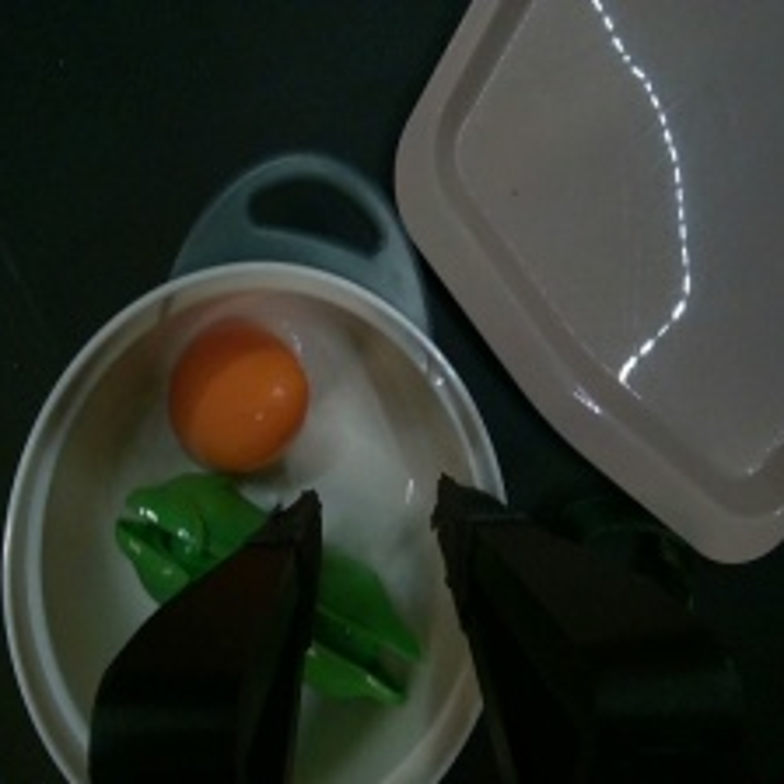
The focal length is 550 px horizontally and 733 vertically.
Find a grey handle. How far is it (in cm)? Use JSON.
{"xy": [229, 232], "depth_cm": 16.9}
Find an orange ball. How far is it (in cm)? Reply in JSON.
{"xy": [239, 397], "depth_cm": 14.9}
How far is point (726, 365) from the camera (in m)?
0.165
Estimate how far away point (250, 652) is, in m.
0.077
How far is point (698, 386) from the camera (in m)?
0.166
